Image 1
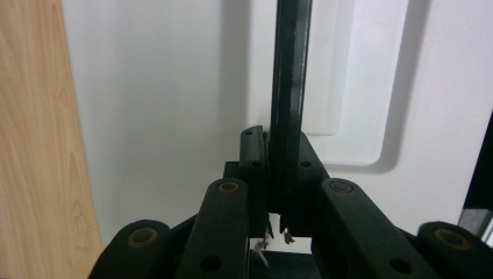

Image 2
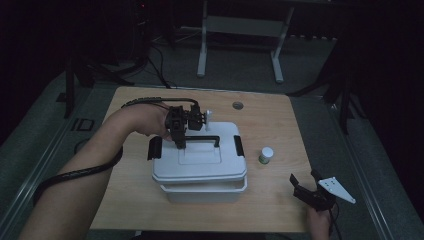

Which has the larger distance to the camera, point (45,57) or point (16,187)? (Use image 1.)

Point (16,187)

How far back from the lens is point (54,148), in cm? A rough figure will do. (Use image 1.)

About 33 cm

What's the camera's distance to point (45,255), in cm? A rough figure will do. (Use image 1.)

About 39 cm

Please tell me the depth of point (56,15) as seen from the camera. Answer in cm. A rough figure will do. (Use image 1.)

About 28 cm

